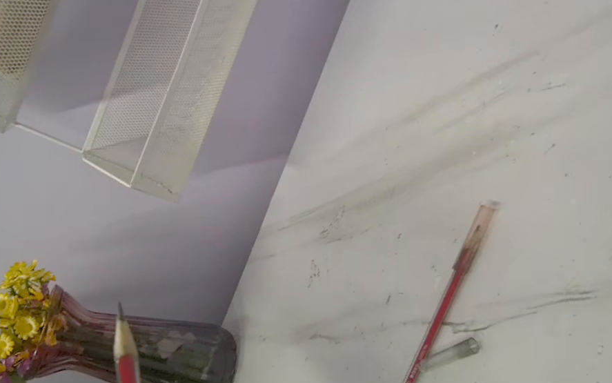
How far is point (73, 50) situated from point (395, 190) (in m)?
0.40

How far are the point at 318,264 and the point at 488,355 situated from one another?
23.3 centimetres

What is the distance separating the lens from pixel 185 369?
538 mm

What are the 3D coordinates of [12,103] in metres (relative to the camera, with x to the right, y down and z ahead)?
(-0.268, -0.071, 0.448)

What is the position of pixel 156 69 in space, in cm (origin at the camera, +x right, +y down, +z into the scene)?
(-17.2, -12.7, 56.8)

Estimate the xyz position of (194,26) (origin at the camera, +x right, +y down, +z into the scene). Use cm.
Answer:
(-10.6, -14.3, 47.2)

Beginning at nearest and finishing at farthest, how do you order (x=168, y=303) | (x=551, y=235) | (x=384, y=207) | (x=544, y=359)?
(x=544, y=359) < (x=551, y=235) < (x=384, y=207) < (x=168, y=303)

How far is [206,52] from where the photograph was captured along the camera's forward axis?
1.625 feet

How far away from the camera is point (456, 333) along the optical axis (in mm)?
309

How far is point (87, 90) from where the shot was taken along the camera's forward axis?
0.58 metres

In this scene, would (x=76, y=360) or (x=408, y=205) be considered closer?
(x=408, y=205)

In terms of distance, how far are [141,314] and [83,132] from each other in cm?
23.4

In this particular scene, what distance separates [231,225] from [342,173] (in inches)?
9.02

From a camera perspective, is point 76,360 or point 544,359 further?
point 76,360

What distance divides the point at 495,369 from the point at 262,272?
36.9 centimetres

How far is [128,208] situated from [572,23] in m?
0.52

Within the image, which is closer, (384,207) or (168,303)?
(384,207)

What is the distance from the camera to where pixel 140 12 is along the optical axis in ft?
1.88

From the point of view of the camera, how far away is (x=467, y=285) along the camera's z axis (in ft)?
1.04

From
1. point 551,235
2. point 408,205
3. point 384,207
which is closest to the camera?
point 551,235

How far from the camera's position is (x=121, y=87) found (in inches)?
22.52

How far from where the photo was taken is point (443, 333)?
318mm

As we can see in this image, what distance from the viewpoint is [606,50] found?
0.981 ft
